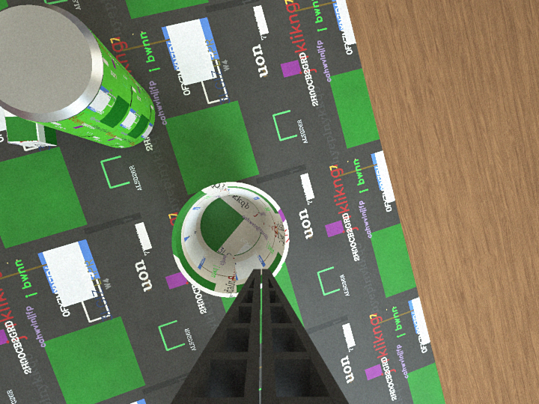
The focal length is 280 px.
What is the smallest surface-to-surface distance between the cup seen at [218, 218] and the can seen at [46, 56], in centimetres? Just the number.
7.6

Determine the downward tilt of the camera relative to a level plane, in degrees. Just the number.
81

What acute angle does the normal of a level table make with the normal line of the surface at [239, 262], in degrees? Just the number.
83

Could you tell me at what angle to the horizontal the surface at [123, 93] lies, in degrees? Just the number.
90

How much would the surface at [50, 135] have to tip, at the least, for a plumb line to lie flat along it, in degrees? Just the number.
0

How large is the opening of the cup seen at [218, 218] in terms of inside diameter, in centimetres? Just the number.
8.3

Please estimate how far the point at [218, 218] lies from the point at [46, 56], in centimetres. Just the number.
18.2

